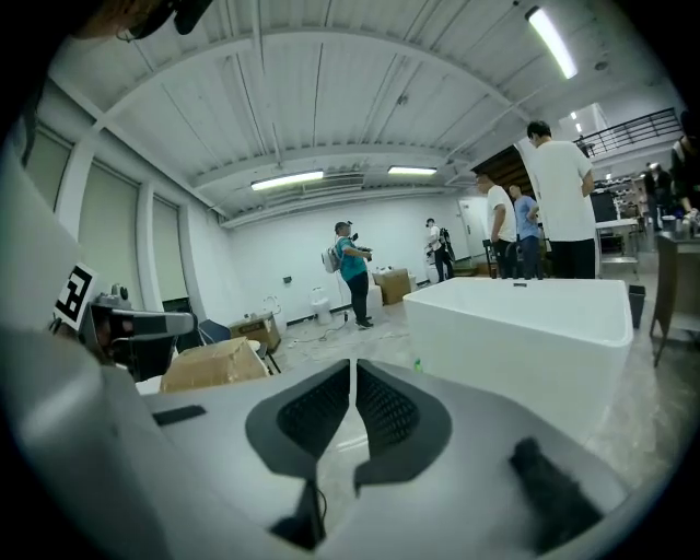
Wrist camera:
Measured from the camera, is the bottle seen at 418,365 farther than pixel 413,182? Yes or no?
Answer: no
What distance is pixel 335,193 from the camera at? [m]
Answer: approx. 3.396 m
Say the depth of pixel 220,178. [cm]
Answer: approx. 183.0 cm
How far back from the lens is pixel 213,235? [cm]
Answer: approx. 261.8 cm
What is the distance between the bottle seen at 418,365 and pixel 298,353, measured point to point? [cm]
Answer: approx. 164.2 cm
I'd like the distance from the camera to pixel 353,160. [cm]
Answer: approx. 273.7 cm
